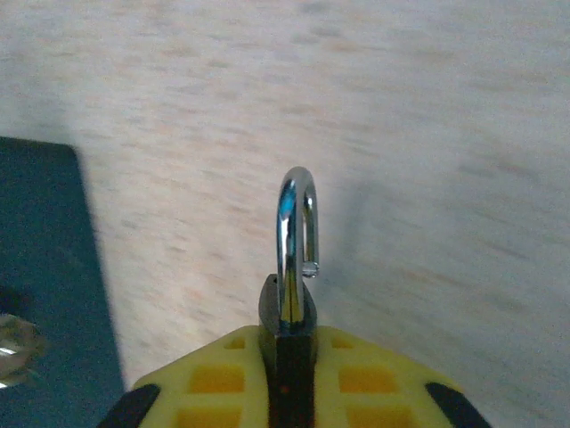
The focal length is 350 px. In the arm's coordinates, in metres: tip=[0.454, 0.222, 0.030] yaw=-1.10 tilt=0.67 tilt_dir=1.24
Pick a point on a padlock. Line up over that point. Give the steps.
Padlock: at (287, 304)
Where the gripper would land: (316, 330)
Error right in the picture ≈ 0.010 m (measured parallel to the ground, though from here the point appears left of the landing spot)
Error up in the picture ≈ 0.016 m
Picture right, in the arm's axes = (cos(yaw), sin(yaw)) = (cos(-1.10), sin(-1.10)) = (0.454, -0.891)
Picture up, in the arm's axes = (-sin(yaw), cos(yaw)) = (0.891, 0.454)
Move = error right * picture right + error up * picture up = 0.010 * (0.454, -0.891) + 0.016 * (0.891, 0.454) = (0.019, -0.002) m
Goal = tip + move = (0.454, 0.222) + (0.019, -0.002) = (0.473, 0.220) m
Distance to move = sqrt(0.019^2 + (-0.002)^2) = 0.019 m
Lined up to begin with (within 0.02 m)? 0.019 < 0.02, so yes
